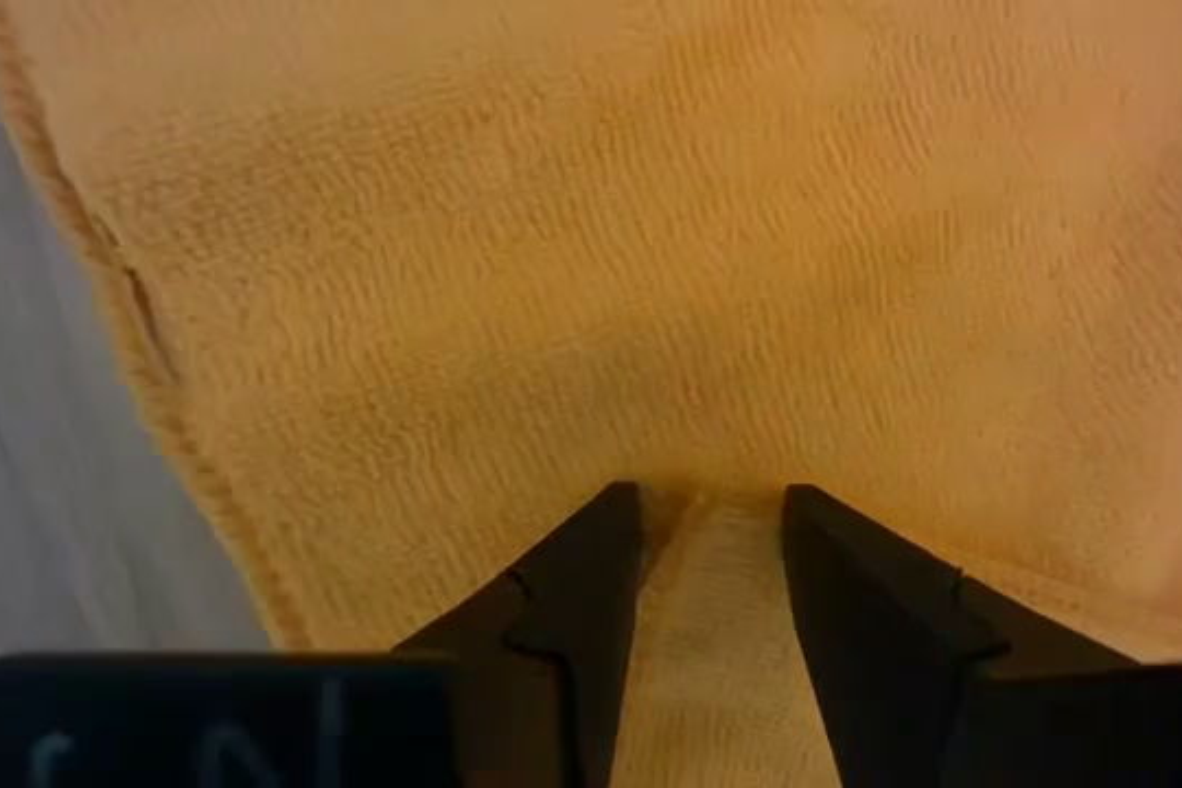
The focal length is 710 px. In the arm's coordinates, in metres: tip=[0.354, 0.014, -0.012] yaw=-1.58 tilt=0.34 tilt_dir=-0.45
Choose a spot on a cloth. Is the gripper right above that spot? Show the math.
Cloth: pixel (898, 250)
Spot straight below the gripper: (723, 524)
Error right in the image: about 0.026 m
Error up in the image: about 0.042 m
Image right, in the arm's axes = (cos(yaw), sin(yaw)) = (cos(-1.58), sin(-1.58)) = (-0.009, -1.000)
Image up, in the arm's axes = (-sin(yaw), cos(yaw)) = (1.000, -0.009)
Move = error right * image right + error up * image up = 0.026 * (-0.009, -1.000) + 0.042 * (1.000, -0.009) = (0.042, -0.026) m
Goal = tip + move = (0.354, 0.014) + (0.042, -0.026) = (0.396, -0.012) m
Distance to move = sqrt(0.042^2 + (-0.026)^2) = 0.049 m
Lined up (within 0.02 m)? 0.049 >= 0.02, so no
